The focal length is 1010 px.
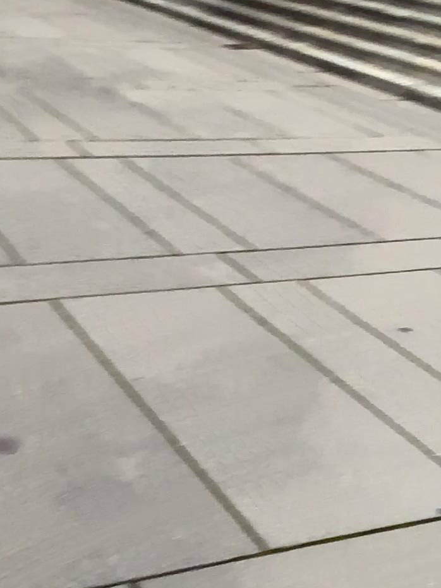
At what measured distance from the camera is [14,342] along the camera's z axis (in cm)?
353

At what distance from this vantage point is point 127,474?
2840 mm

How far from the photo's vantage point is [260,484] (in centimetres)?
289

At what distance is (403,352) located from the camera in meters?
3.88

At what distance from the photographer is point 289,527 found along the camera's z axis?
2706 mm

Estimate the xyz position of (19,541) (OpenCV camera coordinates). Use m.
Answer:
(-0.50, 0.62, 2.48)

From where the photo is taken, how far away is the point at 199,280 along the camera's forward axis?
14.1 ft

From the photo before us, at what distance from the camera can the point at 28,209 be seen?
16.0ft

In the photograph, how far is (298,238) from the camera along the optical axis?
4978 mm

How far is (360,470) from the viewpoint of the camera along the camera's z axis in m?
3.04
